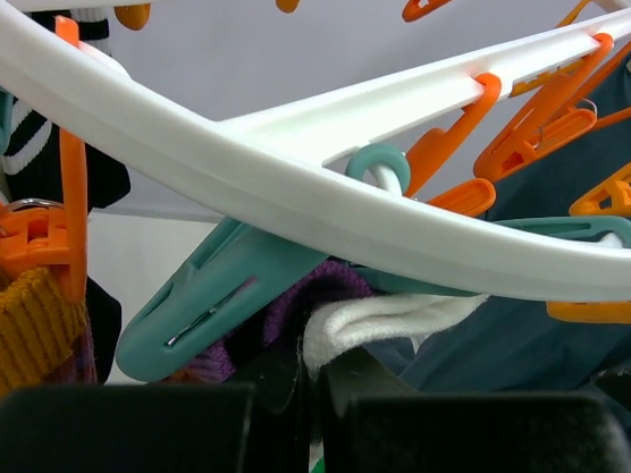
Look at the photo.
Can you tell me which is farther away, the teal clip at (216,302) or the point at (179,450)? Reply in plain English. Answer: The teal clip at (216,302) is the more distant one.
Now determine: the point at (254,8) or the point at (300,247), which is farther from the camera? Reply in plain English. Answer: The point at (254,8) lies farther out.
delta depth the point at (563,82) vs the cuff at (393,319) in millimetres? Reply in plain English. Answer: My estimate is 88 mm.
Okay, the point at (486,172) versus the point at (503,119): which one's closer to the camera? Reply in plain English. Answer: The point at (486,172) is nearer the lens.
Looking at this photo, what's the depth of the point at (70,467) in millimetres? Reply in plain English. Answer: Roughly 30 mm.
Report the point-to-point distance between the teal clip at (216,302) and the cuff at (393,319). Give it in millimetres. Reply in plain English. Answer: Around 40 mm, point to point.
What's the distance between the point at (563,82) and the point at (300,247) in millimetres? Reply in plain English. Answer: roughly 166 mm
